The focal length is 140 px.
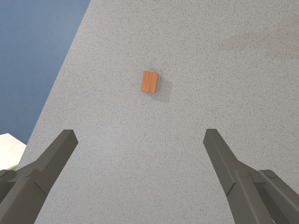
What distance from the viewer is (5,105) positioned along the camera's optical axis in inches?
61.32

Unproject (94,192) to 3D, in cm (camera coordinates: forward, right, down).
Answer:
(44.3, -17.7, 25.8)

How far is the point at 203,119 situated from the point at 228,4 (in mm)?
287

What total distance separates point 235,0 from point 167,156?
42.9 centimetres

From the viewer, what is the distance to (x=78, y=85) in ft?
1.34

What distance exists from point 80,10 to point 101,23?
1.30 m

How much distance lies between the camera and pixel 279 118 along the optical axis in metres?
0.34

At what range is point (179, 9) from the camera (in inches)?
13.68

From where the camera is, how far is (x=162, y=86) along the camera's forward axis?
1.232ft

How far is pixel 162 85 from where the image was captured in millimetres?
375

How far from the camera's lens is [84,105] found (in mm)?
413

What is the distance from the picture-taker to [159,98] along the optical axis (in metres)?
0.38

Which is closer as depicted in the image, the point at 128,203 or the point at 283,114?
the point at 283,114

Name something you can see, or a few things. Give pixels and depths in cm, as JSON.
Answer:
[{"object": "block", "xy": [149, 82], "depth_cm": 35.4}]

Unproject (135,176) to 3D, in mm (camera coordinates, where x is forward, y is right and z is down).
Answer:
(417, -43, 196)

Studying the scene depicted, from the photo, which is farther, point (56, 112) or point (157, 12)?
point (56, 112)

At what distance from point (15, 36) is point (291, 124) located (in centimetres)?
223.1

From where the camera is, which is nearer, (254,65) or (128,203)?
(254,65)
